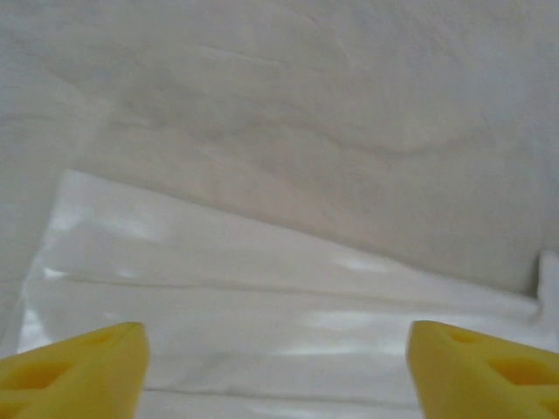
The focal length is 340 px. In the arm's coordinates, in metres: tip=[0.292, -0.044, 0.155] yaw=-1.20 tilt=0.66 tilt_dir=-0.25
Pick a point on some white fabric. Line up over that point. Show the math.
White fabric: at (272, 322)
Where the gripper would land: (187, 280)
Offset right in the picture ≈ 0.058 m
Offset up in the picture ≈ -0.032 m
Picture right, in the arm's axes = (cos(yaw), sin(yaw)) = (cos(-1.20), sin(-1.20)) = (0.362, -0.932)
Picture up, in the arm's axes = (-sin(yaw), cos(yaw)) = (0.932, 0.362)
Move = offset right · picture right + offset up · picture up = 0.058 · (0.362, -0.932) + (-0.032) · (0.932, 0.362) = (-0.009, -0.066) m
Target = tip + move = (0.292, -0.044) + (-0.009, -0.066) = (0.283, -0.110) m
Length of the move = √((-0.009)² + (-0.066)²) = 0.067 m
Lined up before moving (within 0.02 m)? 0.067 ≥ 0.02, so no
